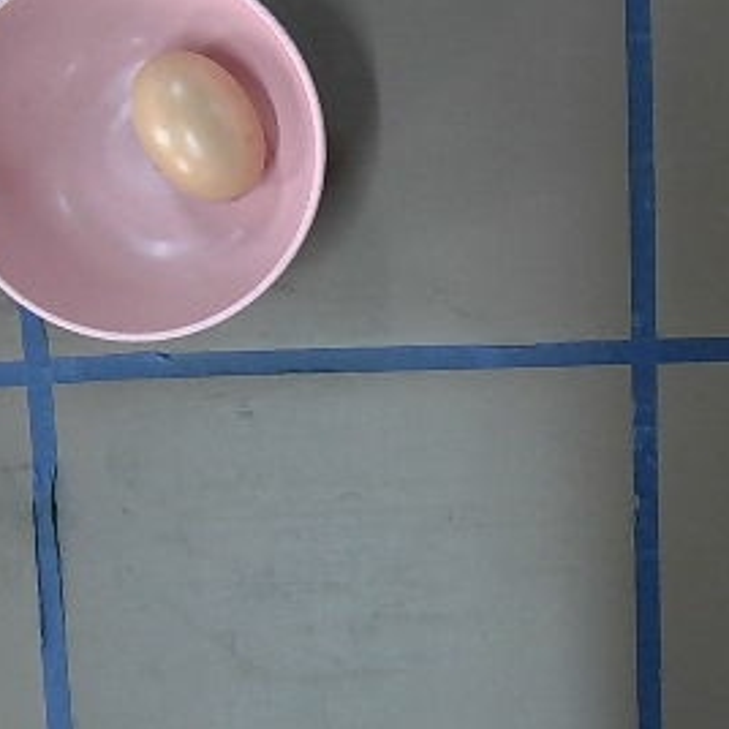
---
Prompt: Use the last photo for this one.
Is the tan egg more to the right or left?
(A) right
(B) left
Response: (B)

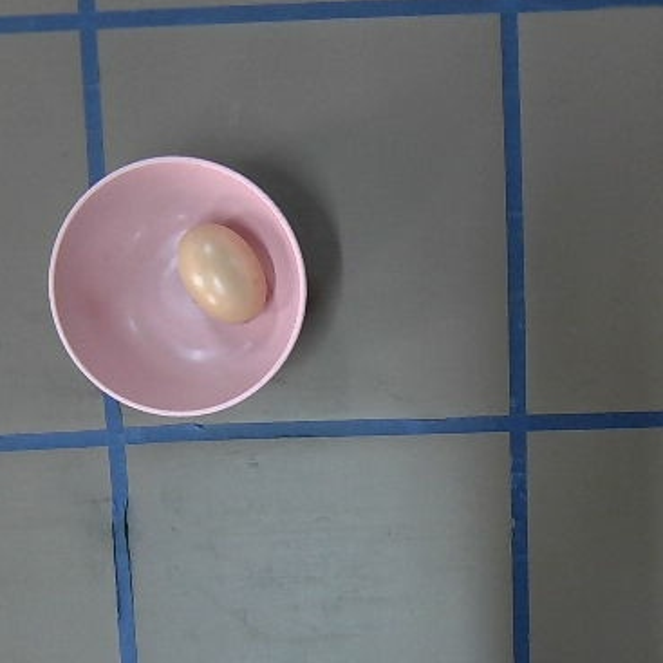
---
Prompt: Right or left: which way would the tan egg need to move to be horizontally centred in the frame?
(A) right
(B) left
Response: (A)

